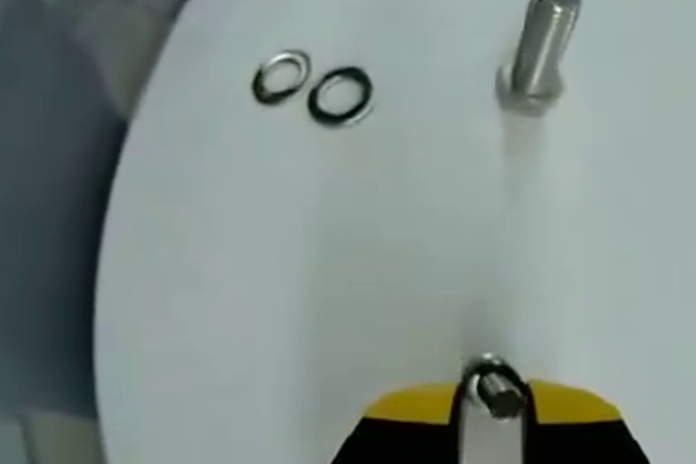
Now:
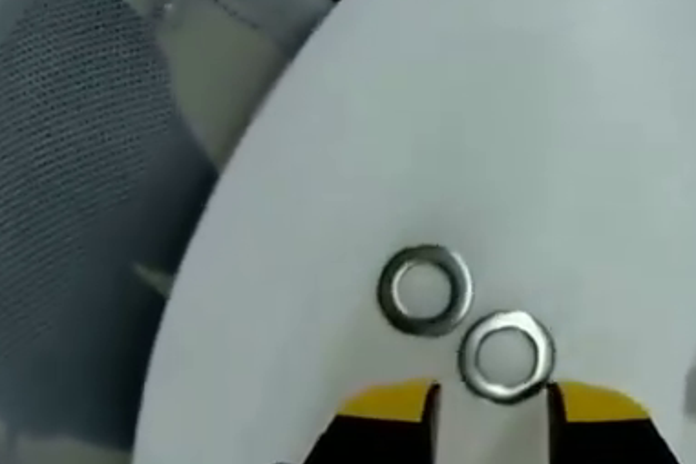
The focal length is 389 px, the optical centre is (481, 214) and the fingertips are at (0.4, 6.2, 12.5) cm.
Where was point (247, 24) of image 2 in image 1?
[146, 5]
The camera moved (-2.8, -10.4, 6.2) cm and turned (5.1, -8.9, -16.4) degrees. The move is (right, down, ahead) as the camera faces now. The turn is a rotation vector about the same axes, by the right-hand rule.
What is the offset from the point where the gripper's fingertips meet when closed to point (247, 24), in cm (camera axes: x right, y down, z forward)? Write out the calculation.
In image 1: (146, 5)
Lens distortion: too large to triangulate
Estimated depth: about 16.8 cm
Right of the camera: about -13.0 cm
Down from the camera: about -10.5 cm
From the fingertips = (right, down, depth) - fingertips = (-13.0, -10.5, 16.8) - (0.4, 6.2, 12.5) = (-13.4, -16.7, 4.3) cm
Between the fingers? no
